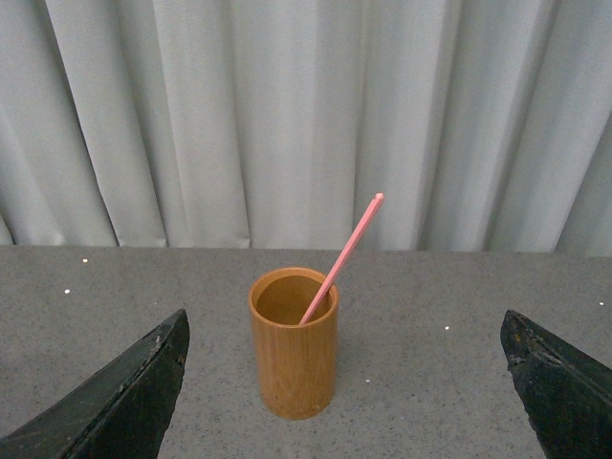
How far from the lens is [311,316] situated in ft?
1.210

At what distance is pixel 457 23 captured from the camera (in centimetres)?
51.1

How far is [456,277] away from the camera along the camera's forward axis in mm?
574

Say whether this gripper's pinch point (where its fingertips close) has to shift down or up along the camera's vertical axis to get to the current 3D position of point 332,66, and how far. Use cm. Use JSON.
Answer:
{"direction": "up", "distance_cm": 23.9}

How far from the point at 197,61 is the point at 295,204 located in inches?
9.58

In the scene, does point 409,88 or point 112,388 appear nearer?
point 112,388

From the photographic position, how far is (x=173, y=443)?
14.01 inches

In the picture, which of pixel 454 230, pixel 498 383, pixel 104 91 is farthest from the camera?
pixel 454 230

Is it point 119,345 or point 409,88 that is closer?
point 119,345

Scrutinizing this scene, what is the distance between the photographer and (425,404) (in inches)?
15.38

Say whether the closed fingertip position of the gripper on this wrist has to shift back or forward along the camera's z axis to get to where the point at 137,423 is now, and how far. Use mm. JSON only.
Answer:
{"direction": "back", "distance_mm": 25}

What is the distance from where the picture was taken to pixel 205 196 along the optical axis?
0.585m

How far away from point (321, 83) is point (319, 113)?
39mm

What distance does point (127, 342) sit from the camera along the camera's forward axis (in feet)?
1.521

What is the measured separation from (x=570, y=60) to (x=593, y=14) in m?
0.055

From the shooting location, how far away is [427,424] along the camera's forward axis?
37.3 centimetres

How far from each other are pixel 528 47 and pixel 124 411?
58.9cm

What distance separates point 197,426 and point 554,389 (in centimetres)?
36.5

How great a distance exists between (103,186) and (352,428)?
48.5 centimetres

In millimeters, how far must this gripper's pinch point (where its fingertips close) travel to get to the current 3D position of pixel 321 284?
265

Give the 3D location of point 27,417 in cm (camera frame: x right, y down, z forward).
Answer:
(-28.1, 18.5, 38.0)

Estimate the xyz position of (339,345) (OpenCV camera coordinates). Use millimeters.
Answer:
(41, 134, 458)

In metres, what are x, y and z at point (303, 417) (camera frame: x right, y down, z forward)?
(-0.003, 0.182, 0.376)

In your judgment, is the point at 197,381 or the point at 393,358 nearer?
the point at 197,381

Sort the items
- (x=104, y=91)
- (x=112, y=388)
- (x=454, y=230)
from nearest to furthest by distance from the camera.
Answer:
(x=112, y=388)
(x=104, y=91)
(x=454, y=230)

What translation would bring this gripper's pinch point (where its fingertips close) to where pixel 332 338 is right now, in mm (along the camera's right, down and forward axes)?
(16, 72, 247)

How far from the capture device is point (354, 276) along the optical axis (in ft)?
1.888
